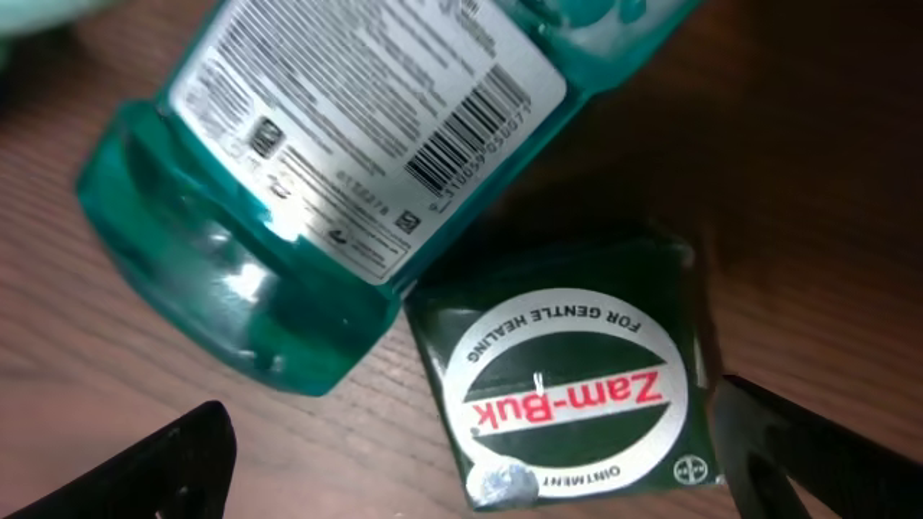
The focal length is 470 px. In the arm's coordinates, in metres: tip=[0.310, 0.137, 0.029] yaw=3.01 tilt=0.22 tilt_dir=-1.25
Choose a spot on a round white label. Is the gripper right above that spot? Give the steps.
Round white label: pixel (561, 382)
Going straight down, the gripper lands at: (462, 394)
Error right in the picture: about 0.022 m
Error up in the picture: about 0.004 m
Picture right, in the arm's axes = (cos(yaw), sin(yaw)) = (cos(3.01), sin(3.01)) = (-0.991, 0.131)
Picture up, in the arm's axes = (-sin(yaw), cos(yaw)) = (-0.131, -0.991)
Move = error right * picture right + error up * picture up = 0.022 * (-0.991, 0.131) + 0.004 * (-0.131, -0.991) = (-0.022, -0.001) m
New position = tip + move = (0.310, 0.137) + (-0.022, -0.001) = (0.288, 0.136) m
Distance to move = sqrt((-0.022)^2 + (-0.001)^2) = 0.022 m
Lined up (within 0.02 m)? 0.022 >= 0.02, so no
